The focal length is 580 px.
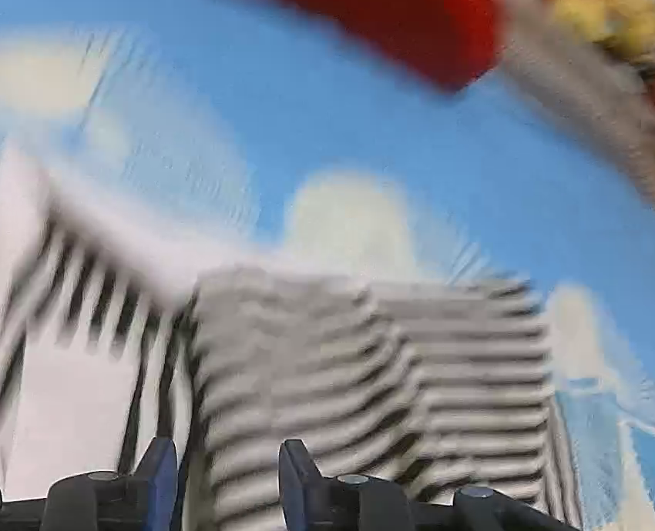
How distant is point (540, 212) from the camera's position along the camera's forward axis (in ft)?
2.369

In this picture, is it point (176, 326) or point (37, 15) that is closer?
point (176, 326)

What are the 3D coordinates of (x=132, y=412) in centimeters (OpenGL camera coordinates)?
(-9.5, -7.2, -26.5)

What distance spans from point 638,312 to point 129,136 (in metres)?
0.706

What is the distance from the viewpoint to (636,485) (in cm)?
48.9

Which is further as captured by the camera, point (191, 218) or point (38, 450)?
point (191, 218)

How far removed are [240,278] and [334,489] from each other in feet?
0.834

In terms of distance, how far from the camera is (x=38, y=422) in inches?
9.17

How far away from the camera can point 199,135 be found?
428 millimetres

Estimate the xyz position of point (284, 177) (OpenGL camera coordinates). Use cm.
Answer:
(-3.3, 7.0, -45.4)

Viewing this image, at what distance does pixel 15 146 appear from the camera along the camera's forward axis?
318 mm

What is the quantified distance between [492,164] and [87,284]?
571 millimetres

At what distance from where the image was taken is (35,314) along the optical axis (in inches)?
10.40

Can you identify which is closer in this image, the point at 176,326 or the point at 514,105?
the point at 176,326

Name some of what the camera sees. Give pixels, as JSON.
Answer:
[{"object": "black-and-white striped garment", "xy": [371, 385]}]

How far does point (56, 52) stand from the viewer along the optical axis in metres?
0.393

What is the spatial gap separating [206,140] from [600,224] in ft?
2.244

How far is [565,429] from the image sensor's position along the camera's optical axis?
470mm
